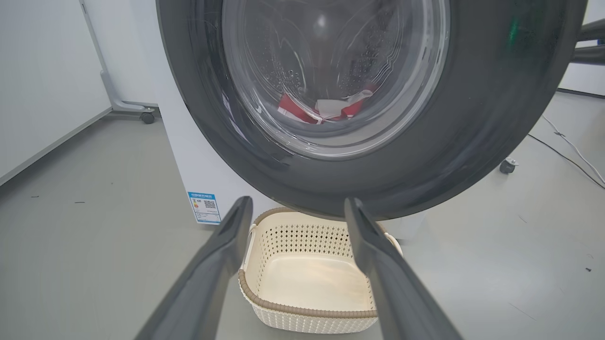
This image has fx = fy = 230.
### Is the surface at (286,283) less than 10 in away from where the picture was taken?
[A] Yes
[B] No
B

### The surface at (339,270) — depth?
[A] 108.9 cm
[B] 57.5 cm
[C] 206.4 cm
B

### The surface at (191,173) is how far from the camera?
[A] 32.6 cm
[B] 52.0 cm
B

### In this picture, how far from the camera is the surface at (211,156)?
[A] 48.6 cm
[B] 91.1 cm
A

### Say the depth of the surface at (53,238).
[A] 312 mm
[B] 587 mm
B

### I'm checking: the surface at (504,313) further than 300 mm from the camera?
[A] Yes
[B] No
A

